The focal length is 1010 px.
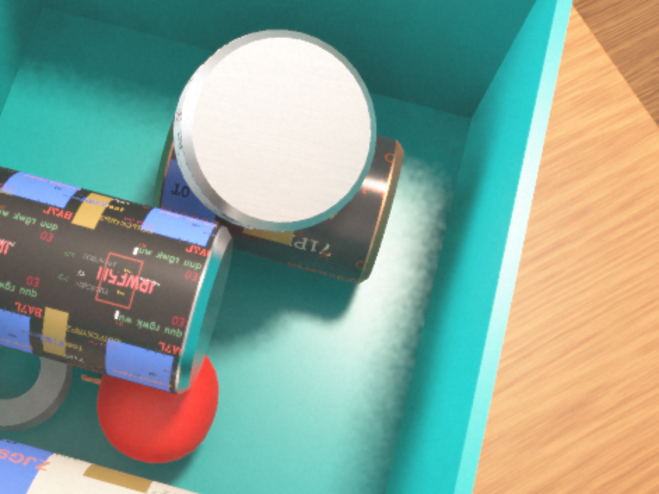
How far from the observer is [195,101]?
1.358 ft

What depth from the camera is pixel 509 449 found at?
51.5 cm

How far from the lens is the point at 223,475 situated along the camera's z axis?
1.619ft

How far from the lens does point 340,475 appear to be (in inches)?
19.66

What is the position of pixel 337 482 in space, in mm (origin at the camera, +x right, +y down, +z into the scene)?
(4, 116, 498)

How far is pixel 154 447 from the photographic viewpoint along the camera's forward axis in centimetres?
44.8

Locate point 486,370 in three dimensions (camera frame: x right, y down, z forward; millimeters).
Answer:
(54, 42, 351)

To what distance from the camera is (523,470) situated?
0.51m

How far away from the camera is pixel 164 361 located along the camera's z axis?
15.59 inches

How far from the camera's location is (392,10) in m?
0.48

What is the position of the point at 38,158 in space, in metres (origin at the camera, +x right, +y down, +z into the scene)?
(-0.156, -0.047, 0.534)

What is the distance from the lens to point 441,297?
49.2 centimetres
